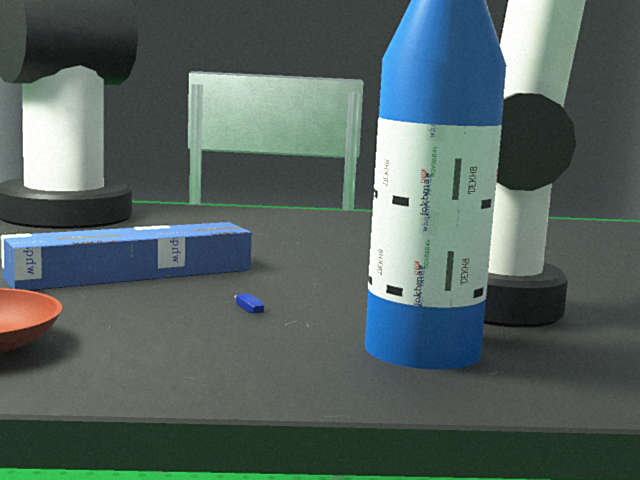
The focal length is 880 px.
Given the surface at (140, 474) and the plug seen at (249, 303), return the one closer to the camera. Tell me briefly.
The plug seen at (249, 303) is closer to the camera.
Which is the more faraway one, the surface at (407, 276) or the surface at (539, 262)? Tell me briefly.
It would be the surface at (539, 262).
Need depth of the box seen at (123, 255) from the camera. Tell me briefly.
About 70.4 cm from the camera.
distance from camera to the surface at (133, 232)? Tell me briefly.
Its depth is about 73.3 cm.
So which is further, the surface at (397, 380) or the surface at (505, 106)? Tell me briefly.
the surface at (505, 106)
Quick one: depth of the surface at (512, 137)? Tell me briefly.
I'd estimate 61.6 cm.
